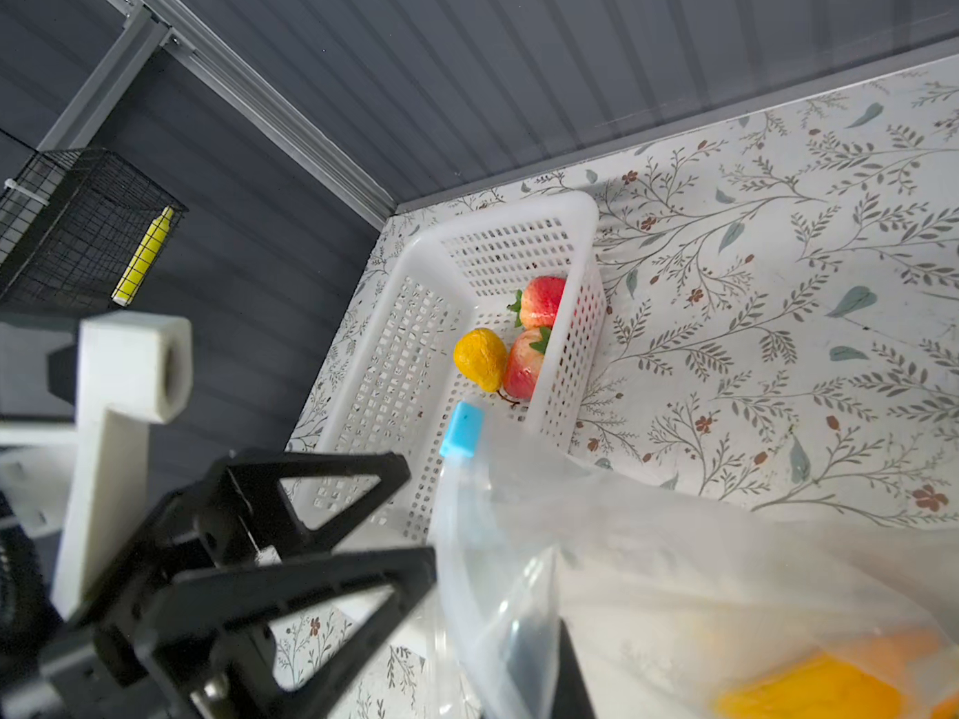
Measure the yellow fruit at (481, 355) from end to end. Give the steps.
Real span ≈ 5.4 cm
Opposite edges: (463, 337), (502, 377)
Span in pixels = sqrt((502 - 463)^2 + (377 - 337)^2) = 56 px
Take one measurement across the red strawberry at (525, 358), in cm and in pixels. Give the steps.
Real span ≈ 6.3 cm
Opposite edges: (516, 397), (534, 328)
Span in pixels = sqrt((534 - 516)^2 + (397 - 328)^2) = 71 px
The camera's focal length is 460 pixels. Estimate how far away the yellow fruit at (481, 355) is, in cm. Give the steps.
Distance from the camera = focal length * real span / span in pixels = 460 * 5.4 / 56 = 44.4 cm
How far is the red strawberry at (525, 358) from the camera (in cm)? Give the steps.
Distance from the camera = focal length * real span / span in pixels = 460 * 6.3 / 71 = 40.8 cm
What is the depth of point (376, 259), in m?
0.80
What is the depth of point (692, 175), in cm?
46.8
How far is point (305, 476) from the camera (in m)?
0.23
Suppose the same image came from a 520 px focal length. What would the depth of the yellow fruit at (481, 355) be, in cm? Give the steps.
Distance from the camera = focal length * real span / span in pixels = 520 * 5.4 / 56 = 50.1 cm
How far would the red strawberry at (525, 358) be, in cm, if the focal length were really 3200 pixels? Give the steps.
Distance from the camera = focal length * real span / span in pixels = 3200 * 6.3 / 71 = 283.9 cm
